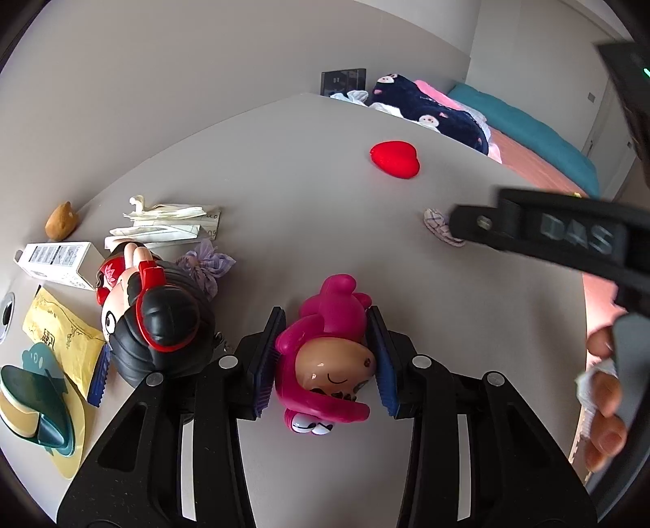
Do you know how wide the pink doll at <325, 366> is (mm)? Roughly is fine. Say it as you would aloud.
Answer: thirty-four millimetres
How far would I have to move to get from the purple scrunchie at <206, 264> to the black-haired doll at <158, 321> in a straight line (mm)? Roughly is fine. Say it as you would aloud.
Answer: seventy-one millimetres
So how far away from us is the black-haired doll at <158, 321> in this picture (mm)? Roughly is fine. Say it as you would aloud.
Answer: sixty-three millimetres
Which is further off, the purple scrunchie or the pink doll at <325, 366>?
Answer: the purple scrunchie
